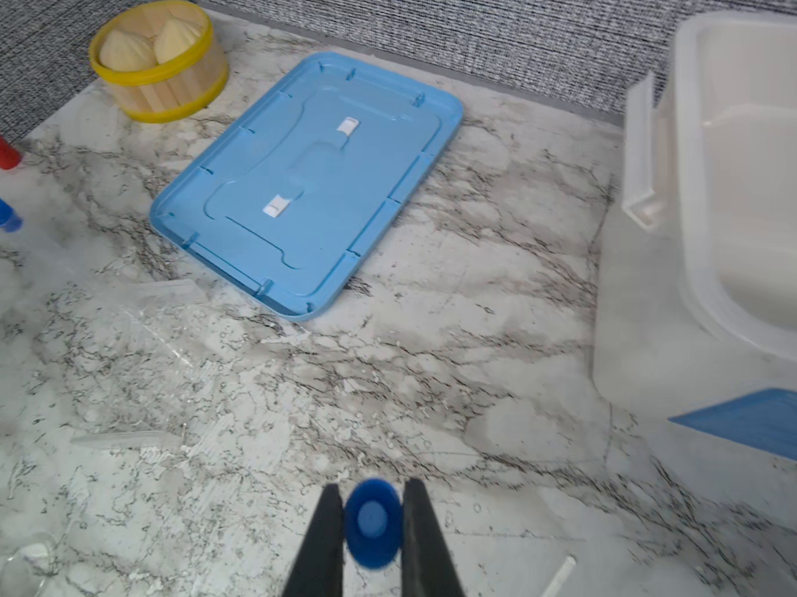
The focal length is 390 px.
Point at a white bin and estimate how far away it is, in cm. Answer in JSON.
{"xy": [767, 260], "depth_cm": 33.4}
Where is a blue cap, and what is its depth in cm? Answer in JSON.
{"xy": [370, 524], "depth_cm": 8.7}
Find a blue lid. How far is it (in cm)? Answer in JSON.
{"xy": [282, 206], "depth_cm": 43.0}
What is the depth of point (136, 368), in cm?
36.3
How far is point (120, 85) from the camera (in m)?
0.49
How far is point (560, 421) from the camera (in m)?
0.31
